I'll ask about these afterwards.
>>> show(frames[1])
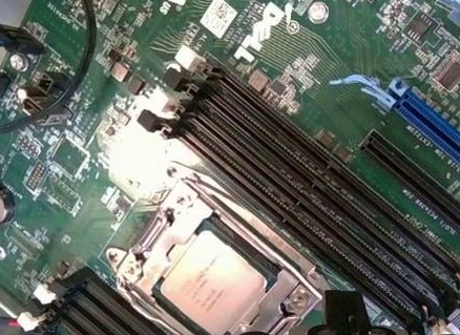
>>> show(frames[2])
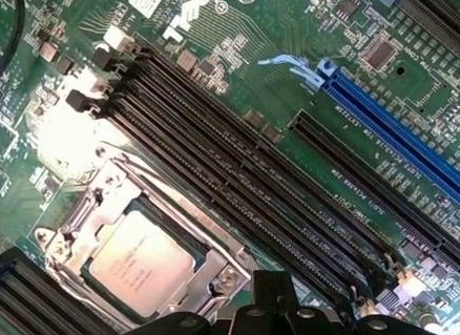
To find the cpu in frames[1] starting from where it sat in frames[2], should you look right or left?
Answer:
Right
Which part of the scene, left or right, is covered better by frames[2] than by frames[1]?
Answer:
Right
